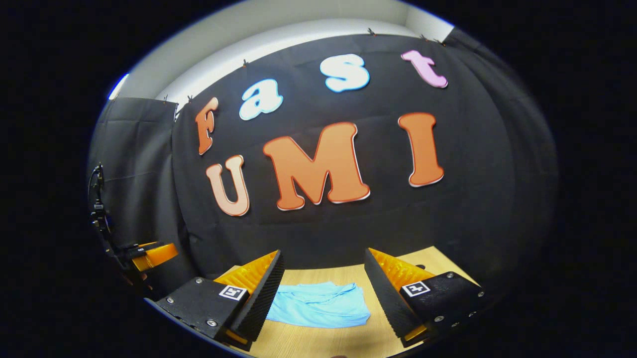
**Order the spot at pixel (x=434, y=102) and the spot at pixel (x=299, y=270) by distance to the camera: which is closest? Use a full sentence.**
Between the spot at pixel (x=434, y=102) and the spot at pixel (x=299, y=270), the one closer to the camera is the spot at pixel (x=434, y=102).

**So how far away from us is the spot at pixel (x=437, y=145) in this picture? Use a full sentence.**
The camera is separated from the spot at pixel (x=437, y=145) by 18.7 inches.

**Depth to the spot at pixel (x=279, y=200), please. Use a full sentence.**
The spot at pixel (x=279, y=200) appears at a camera distance of 23.8 inches.

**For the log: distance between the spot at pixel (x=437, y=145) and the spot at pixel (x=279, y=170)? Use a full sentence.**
The spot at pixel (x=437, y=145) and the spot at pixel (x=279, y=170) sit about 24.5 inches from each other.

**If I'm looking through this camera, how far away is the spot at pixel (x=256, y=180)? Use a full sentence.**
Looking through the camera, the spot at pixel (x=256, y=180) is about 24.2 inches away.

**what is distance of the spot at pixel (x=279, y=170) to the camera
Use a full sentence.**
The depth of the spot at pixel (x=279, y=170) is 23.0 inches.

